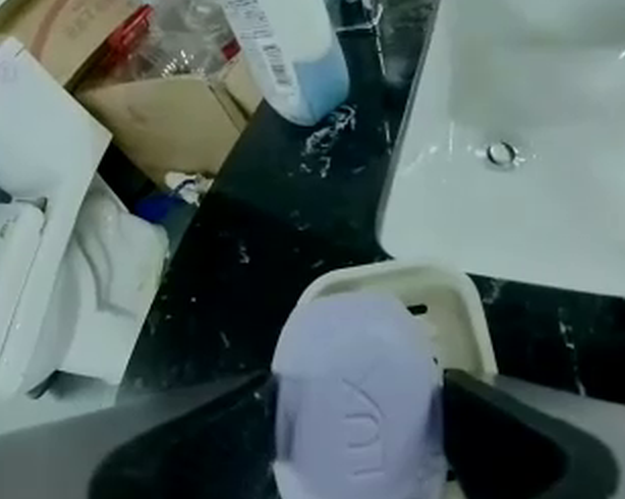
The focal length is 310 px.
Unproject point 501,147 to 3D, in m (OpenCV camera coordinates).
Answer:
(0.118, -0.064, 0.164)

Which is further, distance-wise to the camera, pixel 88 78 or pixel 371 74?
pixel 88 78

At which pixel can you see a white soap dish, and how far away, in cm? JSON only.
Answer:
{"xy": [418, 296], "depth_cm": 11.9}

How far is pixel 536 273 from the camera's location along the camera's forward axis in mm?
117

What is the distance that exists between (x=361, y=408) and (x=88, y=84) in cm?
86.4

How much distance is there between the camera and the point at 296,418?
0.315 feet

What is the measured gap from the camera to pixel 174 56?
0.645 m

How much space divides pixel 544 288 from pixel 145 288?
0.987 metres

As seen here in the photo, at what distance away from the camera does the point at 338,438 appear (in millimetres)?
90

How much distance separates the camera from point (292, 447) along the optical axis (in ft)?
0.307

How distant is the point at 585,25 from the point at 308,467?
0.425 metres

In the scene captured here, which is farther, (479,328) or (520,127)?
(520,127)

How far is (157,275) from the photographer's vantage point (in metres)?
0.913

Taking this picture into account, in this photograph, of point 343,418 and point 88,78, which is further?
point 88,78

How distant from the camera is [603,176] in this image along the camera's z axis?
13.6 cm

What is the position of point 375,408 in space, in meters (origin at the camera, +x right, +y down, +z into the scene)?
(0.019, 0.051, 0.091)

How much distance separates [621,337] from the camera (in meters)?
0.087

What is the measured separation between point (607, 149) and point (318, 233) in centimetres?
20.1
